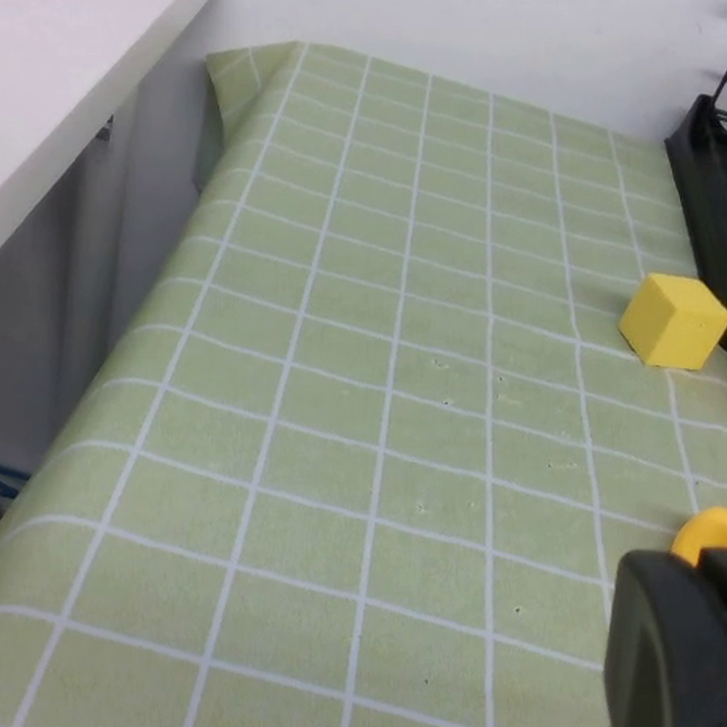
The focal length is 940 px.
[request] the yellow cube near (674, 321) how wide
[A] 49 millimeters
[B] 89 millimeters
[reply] [A]
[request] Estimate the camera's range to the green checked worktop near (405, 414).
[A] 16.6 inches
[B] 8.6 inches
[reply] [A]
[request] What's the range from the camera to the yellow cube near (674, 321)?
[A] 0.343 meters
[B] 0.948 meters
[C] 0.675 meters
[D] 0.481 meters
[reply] [D]
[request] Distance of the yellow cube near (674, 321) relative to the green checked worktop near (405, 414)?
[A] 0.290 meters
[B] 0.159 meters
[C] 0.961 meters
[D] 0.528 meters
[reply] [B]
